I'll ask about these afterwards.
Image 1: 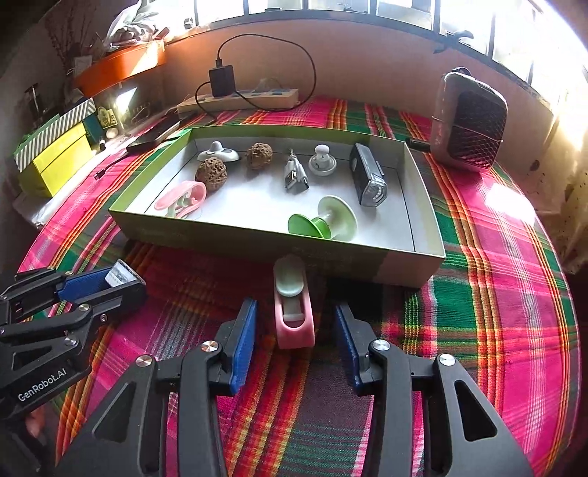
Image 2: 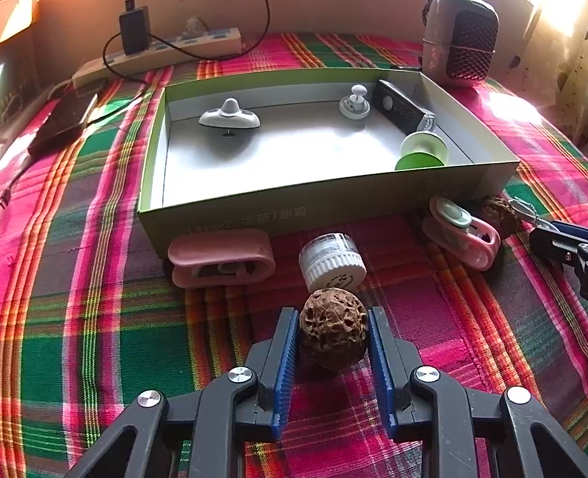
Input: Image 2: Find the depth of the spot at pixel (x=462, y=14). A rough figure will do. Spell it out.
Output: Twenty-four centimetres
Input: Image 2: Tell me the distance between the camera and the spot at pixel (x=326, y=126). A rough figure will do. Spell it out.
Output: Twenty-three centimetres
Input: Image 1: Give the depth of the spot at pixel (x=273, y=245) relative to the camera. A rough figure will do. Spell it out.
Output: Twelve centimetres
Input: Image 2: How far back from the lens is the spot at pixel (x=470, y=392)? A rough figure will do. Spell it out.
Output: Seven centimetres
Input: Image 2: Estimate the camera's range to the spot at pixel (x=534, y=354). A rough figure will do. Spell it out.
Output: Twelve centimetres
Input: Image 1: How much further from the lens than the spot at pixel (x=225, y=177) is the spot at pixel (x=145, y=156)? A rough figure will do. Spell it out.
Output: Seven centimetres
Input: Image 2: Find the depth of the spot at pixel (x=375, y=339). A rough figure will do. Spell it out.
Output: Nine centimetres
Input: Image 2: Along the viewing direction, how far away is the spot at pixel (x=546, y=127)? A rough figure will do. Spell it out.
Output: Thirty centimetres
